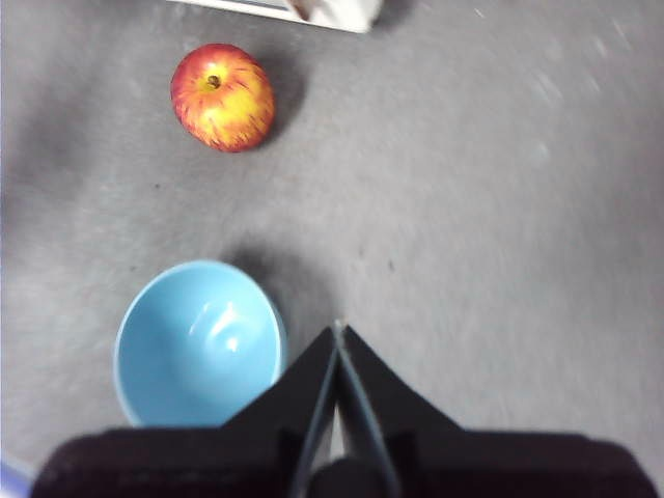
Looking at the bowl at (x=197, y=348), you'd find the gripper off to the right in this shot.
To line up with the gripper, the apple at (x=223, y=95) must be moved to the right in this image.
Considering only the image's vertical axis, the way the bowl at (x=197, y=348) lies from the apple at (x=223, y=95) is down.
